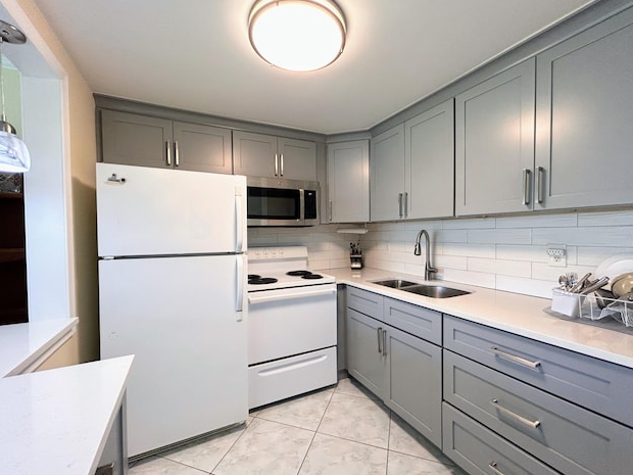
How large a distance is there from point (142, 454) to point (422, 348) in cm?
170

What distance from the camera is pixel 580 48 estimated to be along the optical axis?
1204 millimetres

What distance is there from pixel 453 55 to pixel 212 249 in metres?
1.73

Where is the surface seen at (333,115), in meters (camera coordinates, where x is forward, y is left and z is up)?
(2.27, -0.14, 0.98)

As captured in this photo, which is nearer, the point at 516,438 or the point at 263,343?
the point at 516,438

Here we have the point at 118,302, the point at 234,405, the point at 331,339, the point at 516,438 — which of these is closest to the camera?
the point at 516,438

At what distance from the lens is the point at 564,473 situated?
1.01 m

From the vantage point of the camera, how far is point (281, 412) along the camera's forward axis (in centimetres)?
201

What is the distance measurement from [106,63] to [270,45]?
100cm

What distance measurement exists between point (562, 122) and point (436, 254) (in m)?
1.24

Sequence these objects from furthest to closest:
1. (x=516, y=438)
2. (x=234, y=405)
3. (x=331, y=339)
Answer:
(x=331, y=339) → (x=234, y=405) → (x=516, y=438)

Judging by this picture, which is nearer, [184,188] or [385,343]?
[184,188]

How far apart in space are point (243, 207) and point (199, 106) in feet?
2.97

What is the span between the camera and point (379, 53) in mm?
1469

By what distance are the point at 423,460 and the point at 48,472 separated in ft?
5.65

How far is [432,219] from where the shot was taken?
85.3 inches

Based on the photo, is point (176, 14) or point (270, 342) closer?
point (176, 14)

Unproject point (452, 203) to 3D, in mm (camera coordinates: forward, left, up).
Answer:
(1814, -882, 217)

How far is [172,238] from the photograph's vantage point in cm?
161

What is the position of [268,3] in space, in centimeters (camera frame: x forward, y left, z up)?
(109, 19, 90)

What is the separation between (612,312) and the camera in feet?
3.67

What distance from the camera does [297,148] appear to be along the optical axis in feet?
8.41

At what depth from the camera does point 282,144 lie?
8.20 ft
